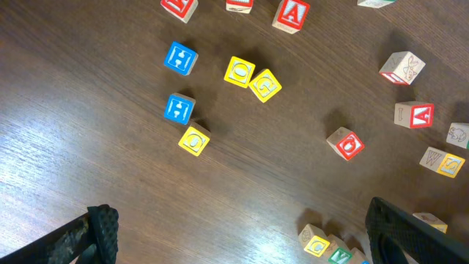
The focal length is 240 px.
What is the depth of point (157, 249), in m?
0.379
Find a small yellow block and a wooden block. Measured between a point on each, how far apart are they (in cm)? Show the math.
Small yellow block: at (239, 70), depth ~ 28.7 cm
Wooden block: at (403, 67), depth ~ 29.4 cm
Gap across the image ~ 20.4 cm
Depth gap = 29.4 - 28.7 = 0.7 cm
Distance = sqrt(gap across the image**2 + depth gap**2) = sqrt(20.4**2 + 0.7**2) = 20.4 cm
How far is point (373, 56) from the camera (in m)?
0.319
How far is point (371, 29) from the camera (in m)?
0.311
